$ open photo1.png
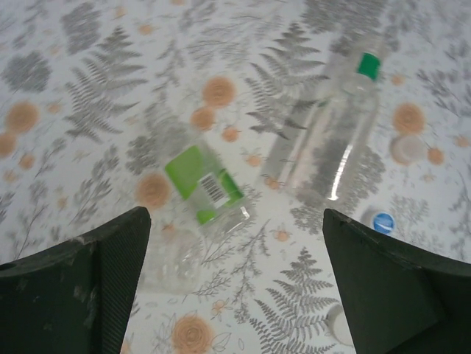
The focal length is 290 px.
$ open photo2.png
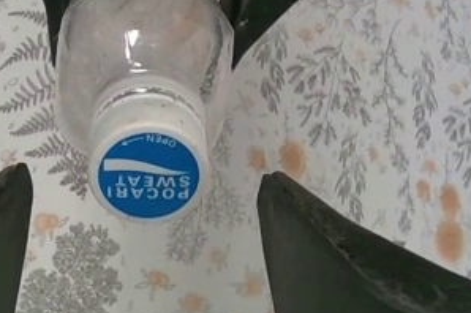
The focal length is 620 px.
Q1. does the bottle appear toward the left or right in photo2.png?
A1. left

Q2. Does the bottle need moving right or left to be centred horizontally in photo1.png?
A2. left

